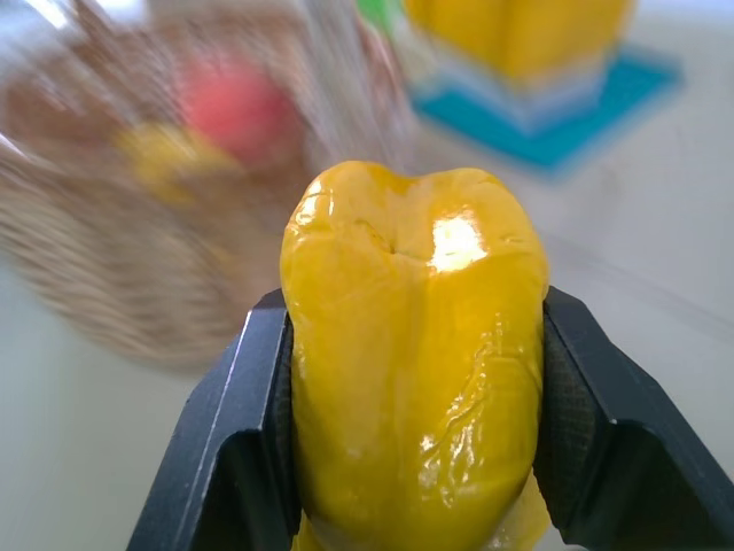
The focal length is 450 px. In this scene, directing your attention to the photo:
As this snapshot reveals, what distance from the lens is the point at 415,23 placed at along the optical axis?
36.9cm

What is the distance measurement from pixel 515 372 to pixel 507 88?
319mm

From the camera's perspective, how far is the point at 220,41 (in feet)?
0.892

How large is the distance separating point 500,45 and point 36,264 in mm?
302

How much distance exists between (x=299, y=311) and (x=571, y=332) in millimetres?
40

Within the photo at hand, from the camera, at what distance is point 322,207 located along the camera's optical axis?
0.078 metres

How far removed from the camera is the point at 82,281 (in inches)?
6.81

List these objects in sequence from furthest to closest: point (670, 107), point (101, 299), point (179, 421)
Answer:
1. point (670, 107)
2. point (101, 299)
3. point (179, 421)

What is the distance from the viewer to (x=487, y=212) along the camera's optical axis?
8.0 centimetres

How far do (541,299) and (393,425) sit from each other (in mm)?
32

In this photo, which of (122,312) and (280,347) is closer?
(280,347)

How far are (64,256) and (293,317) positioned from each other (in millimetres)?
140

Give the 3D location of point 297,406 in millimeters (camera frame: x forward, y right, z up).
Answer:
(62, -9, -18)

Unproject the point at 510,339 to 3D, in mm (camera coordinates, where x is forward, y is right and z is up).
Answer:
(64, 21, -9)

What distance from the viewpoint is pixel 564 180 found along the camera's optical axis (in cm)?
31.0

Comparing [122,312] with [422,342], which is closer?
[422,342]

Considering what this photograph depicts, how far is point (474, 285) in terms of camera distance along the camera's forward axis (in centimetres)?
6.9

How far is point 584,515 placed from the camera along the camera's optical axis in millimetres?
62

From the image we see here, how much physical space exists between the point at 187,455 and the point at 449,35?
1.205ft

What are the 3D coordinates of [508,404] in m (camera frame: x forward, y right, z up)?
(0.061, 0.020, -0.018)

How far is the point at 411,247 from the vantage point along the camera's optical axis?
0.079 meters

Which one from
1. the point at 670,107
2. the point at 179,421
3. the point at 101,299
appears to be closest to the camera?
the point at 179,421
